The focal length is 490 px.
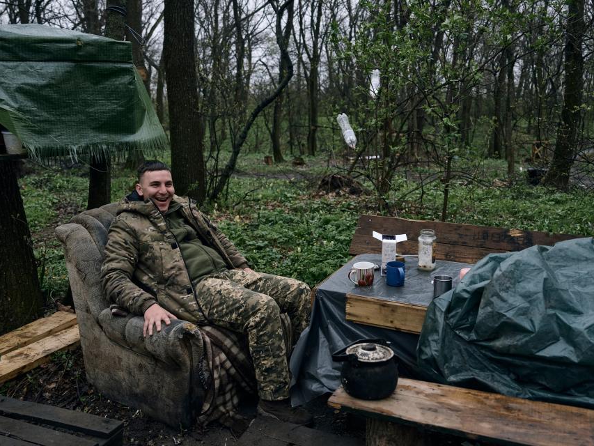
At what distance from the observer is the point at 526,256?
2.52 m

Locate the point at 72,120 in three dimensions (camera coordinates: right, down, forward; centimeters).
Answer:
(-166, -76, 360)

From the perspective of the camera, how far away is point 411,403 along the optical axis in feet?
7.85

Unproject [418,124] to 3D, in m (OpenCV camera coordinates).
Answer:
(2.22, -1.80, 8.98)

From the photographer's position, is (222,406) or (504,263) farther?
(222,406)

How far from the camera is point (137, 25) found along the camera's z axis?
38.0 ft

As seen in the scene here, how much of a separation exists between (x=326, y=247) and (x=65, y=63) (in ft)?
11.6

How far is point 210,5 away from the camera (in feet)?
70.7

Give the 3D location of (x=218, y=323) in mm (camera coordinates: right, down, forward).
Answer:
(-529, 672, 3280)

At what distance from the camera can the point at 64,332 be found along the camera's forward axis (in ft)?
13.4

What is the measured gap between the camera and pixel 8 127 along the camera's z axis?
3282 millimetres

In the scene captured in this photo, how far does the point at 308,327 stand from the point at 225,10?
19.3 metres

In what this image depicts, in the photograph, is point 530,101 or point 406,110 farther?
point 530,101

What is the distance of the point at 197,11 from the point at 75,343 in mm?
20384

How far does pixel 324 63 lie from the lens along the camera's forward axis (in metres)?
22.0

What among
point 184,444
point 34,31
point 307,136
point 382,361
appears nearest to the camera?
point 382,361

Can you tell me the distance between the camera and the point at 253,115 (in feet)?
28.7

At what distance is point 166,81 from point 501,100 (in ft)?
44.5

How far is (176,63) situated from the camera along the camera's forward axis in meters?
7.28

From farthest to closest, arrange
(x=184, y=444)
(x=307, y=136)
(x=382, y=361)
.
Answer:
(x=307, y=136) > (x=184, y=444) > (x=382, y=361)

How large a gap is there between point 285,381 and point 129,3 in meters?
10.5

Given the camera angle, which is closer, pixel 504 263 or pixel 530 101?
pixel 504 263

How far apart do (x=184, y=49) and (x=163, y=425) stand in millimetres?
5694
